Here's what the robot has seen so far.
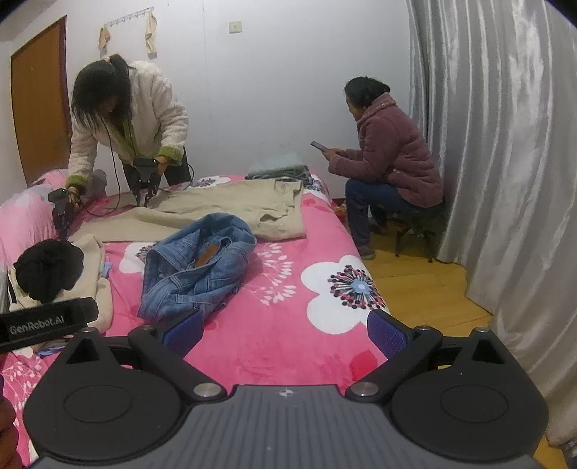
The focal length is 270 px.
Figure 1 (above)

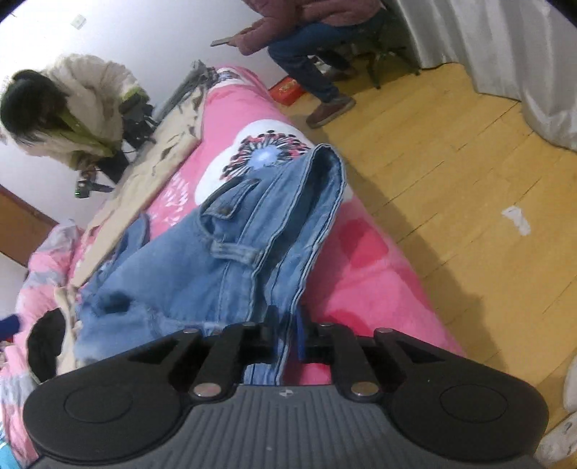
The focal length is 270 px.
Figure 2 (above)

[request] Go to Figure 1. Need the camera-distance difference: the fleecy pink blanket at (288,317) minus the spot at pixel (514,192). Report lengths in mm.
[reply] -314 mm
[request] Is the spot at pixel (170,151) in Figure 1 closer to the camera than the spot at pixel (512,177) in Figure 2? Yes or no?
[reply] No
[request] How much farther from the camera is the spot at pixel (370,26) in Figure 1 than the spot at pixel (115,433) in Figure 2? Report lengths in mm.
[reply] 1275 mm
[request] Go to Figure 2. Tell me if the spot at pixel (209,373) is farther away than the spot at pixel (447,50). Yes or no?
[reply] No
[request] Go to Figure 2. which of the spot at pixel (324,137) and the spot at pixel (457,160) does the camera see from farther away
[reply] The spot at pixel (324,137)
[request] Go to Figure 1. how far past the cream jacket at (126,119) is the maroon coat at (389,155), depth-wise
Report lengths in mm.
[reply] 277 mm
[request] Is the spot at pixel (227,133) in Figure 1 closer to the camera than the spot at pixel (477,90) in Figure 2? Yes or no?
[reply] No
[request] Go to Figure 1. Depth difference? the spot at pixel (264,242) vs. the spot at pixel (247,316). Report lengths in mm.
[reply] 213 mm
